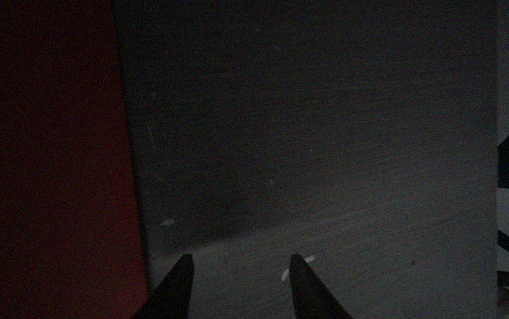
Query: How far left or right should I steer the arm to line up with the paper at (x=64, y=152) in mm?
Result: Left by 108 mm.
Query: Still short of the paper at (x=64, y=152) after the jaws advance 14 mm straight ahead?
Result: Yes.
